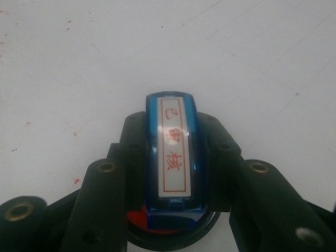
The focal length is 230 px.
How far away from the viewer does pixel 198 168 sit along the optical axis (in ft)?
0.284

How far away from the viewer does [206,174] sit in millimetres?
85

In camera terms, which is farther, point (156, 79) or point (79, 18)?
point (79, 18)

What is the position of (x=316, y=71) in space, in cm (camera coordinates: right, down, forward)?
(12.0, -4.4, 19.4)

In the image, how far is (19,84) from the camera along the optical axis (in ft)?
0.576

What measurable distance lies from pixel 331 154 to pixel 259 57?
95 mm

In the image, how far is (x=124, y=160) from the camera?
7.7cm

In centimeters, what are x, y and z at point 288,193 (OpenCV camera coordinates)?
(3.2, 1.8, 6.3)

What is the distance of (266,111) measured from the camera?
0.170 meters

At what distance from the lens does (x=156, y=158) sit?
87mm

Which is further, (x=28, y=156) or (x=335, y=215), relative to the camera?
(x=28, y=156)

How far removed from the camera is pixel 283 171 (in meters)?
0.146

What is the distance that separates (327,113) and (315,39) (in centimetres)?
8.4

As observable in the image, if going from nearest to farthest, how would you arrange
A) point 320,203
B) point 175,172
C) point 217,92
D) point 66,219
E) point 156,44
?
point 66,219, point 175,172, point 320,203, point 217,92, point 156,44

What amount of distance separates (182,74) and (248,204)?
139mm

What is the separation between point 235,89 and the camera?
0.180 m

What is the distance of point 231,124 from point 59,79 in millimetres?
139
